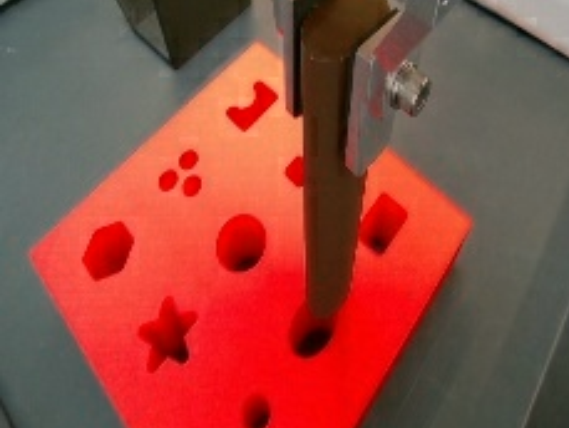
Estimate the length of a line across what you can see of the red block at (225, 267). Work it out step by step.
Actual span ≈ 22.9 cm
Edge pixels: (122, 164), (366, 409)
Span in pixels = √((366 − 122)² + (409 − 164)²) = 346 px
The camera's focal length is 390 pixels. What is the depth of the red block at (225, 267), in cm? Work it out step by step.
Distance = focal length × actual span / span in pixels = 390 × 22.9 / 346 = 25.8 cm
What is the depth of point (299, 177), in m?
0.320
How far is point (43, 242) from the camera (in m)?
0.280
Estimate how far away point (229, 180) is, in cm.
30.1
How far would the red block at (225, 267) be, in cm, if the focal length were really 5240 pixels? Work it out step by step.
Distance = focal length × actual span / span in pixels = 5240 × 22.9 / 346 = 346.8 cm
